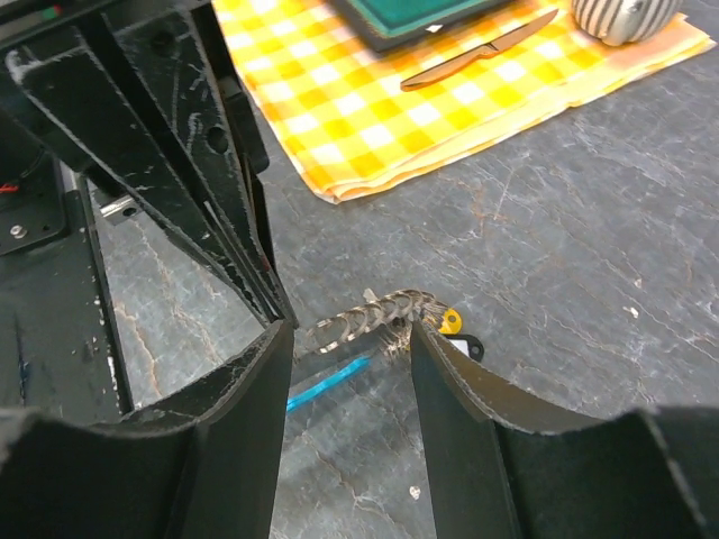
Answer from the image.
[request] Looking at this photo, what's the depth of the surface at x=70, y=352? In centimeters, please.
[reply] 31.9 centimeters
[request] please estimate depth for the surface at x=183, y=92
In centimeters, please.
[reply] 13.7 centimeters
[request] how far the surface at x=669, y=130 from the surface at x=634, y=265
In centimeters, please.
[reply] 15.7 centimeters
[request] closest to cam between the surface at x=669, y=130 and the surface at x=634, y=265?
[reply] The surface at x=634, y=265
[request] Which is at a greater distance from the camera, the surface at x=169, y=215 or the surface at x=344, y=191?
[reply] The surface at x=344, y=191
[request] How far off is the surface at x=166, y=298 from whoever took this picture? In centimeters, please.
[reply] 33.8 centimeters
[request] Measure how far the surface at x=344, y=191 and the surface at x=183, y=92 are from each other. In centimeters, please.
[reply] 22.5 centimeters
